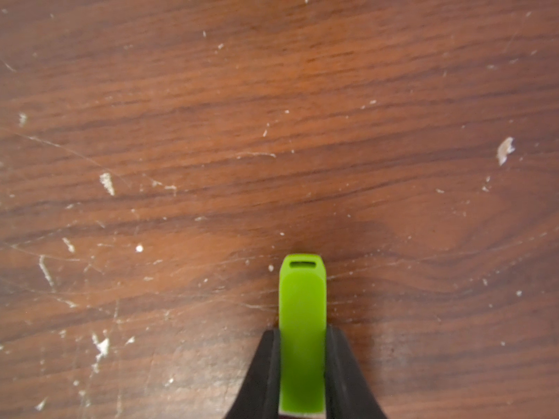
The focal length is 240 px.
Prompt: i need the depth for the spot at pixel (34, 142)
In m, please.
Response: About 0.116 m

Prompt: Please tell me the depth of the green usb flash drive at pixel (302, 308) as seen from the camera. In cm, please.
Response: About 8.6 cm

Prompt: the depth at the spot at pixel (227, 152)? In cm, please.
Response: About 10.7 cm

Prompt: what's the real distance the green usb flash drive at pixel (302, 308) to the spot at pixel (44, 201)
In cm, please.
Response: About 12.7 cm

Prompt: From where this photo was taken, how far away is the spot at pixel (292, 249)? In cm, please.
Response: About 10.3 cm

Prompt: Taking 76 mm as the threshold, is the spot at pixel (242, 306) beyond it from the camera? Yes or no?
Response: Yes

